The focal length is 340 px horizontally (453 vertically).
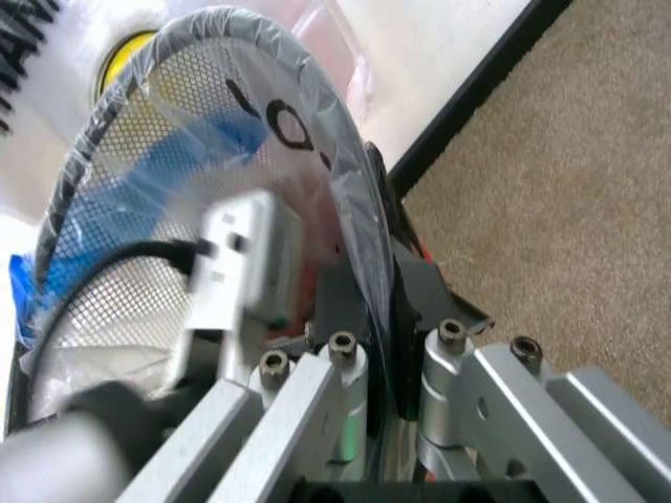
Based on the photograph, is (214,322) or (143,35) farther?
(143,35)

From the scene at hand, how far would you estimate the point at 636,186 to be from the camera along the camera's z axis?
1.224ft

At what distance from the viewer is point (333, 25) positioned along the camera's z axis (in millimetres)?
319

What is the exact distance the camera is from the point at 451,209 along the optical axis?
0.496 m

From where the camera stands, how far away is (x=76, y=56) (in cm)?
30.1

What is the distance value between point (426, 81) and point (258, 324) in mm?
410

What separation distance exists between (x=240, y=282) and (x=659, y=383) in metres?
0.395

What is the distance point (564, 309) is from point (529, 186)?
0.129 metres

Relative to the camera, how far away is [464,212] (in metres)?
0.481

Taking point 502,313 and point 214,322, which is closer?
point 214,322

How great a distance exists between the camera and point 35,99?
0.968ft

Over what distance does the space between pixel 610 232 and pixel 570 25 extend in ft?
0.792

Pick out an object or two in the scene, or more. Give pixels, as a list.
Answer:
- garbage bag (283,115)
- mesh trash bin (125,115)

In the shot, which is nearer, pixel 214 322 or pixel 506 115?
pixel 214 322

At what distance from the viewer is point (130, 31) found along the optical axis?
29.5 centimetres

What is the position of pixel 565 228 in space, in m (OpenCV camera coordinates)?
(0.277, -0.023, 0.400)

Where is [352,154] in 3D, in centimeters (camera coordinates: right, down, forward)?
(0.7, -2.4, 10.7)

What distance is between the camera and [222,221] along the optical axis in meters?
0.156
